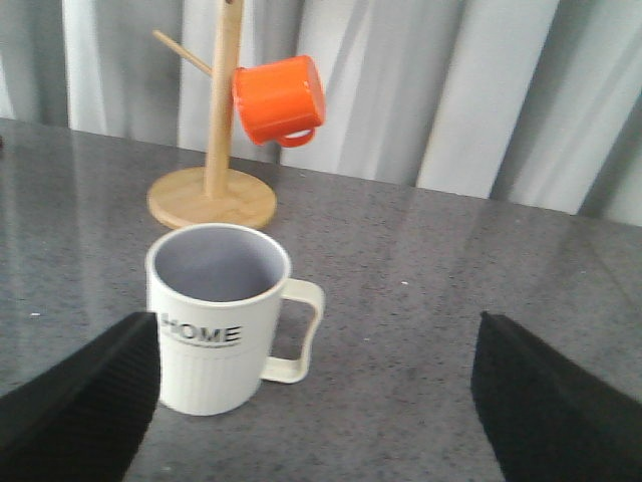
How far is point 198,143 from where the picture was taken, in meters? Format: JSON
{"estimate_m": 0.640}
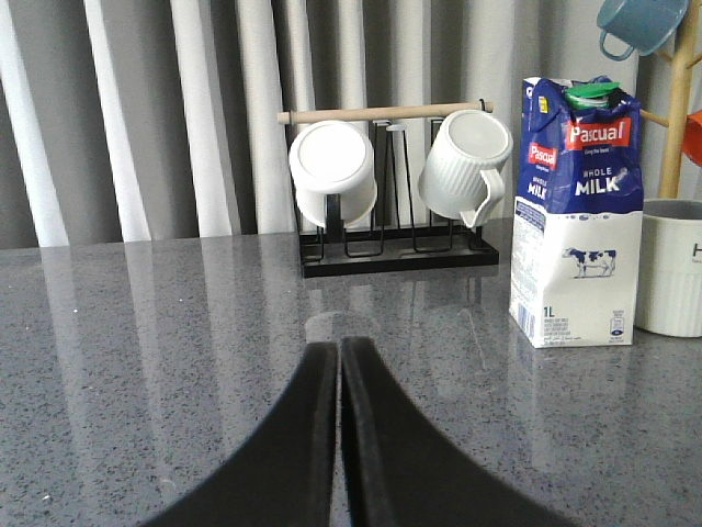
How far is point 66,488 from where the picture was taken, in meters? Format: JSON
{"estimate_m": 0.295}
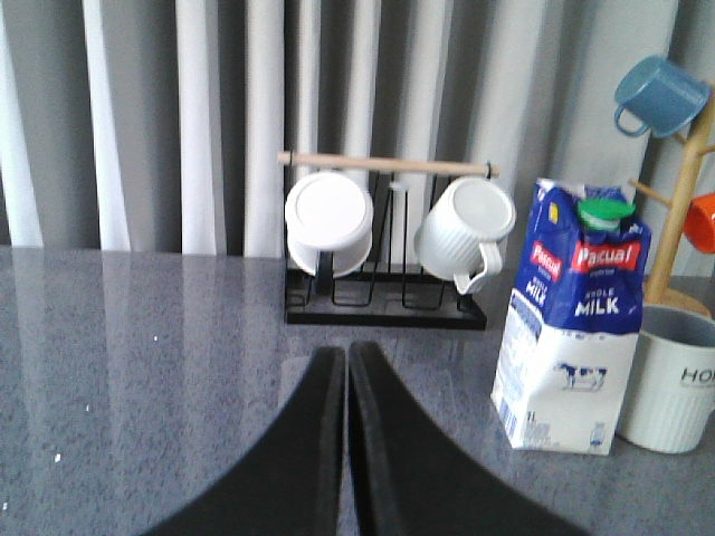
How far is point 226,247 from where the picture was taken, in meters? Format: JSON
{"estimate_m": 0.768}
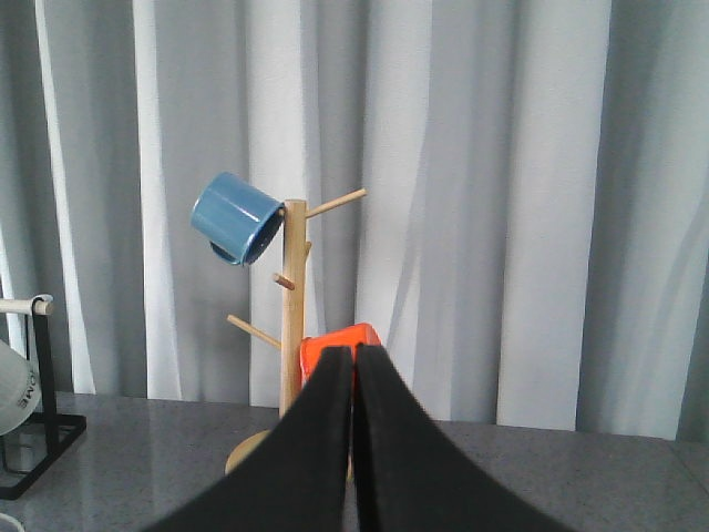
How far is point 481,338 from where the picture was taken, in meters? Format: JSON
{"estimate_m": 0.684}
